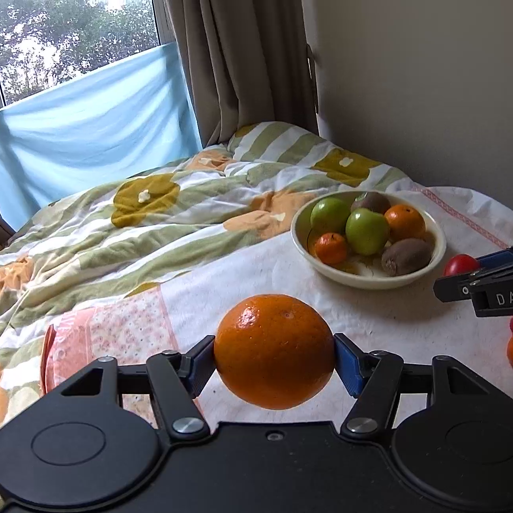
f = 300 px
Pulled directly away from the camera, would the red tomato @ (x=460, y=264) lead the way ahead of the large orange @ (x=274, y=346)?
yes
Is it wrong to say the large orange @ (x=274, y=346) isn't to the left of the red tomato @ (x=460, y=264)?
yes
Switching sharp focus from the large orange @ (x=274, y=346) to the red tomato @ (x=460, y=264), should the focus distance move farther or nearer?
farther
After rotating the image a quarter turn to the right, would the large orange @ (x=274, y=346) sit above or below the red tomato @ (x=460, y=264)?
above
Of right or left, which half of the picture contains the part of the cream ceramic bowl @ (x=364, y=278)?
right
